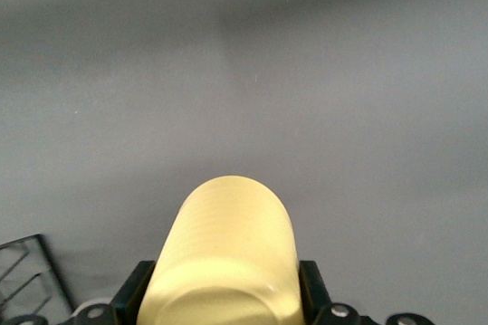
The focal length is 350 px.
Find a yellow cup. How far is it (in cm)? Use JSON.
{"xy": [219, 312], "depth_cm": 11.6}
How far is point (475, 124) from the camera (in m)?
0.42
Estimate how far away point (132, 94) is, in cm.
44.8
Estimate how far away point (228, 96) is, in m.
0.44
